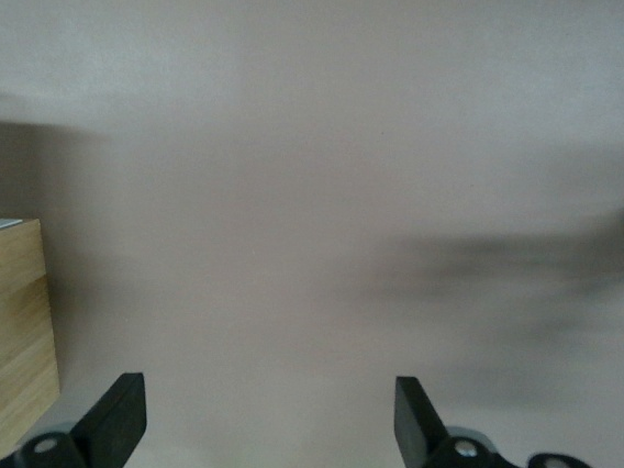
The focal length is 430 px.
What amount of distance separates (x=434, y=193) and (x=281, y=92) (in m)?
0.220

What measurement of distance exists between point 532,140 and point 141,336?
555 mm

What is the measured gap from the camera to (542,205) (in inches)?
20.68

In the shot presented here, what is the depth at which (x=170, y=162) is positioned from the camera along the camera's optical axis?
20.14 inches

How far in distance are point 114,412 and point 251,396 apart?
0.494 m

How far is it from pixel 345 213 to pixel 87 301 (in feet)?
1.177

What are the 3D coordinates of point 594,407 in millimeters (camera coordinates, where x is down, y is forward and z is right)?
(237, 589, 387)

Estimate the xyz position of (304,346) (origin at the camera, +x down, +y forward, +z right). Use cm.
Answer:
(15.0, 56.9, -1.0)

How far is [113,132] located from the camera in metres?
0.503

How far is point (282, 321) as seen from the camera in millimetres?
560

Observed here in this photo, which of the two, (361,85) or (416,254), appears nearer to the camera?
(361,85)

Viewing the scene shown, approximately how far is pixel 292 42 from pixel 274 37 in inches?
0.86

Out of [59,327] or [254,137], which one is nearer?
[254,137]

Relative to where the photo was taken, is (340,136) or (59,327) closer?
(340,136)

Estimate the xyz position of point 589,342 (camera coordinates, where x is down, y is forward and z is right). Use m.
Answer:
(0.143, 0.566, 0.366)

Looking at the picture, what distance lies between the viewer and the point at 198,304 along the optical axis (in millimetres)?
555

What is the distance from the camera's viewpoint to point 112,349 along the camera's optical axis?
0.571 meters

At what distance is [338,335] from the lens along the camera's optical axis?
0.565 meters

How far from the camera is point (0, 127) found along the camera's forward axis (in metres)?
0.500

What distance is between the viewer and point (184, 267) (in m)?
0.543

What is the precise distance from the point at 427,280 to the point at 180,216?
0.323 metres
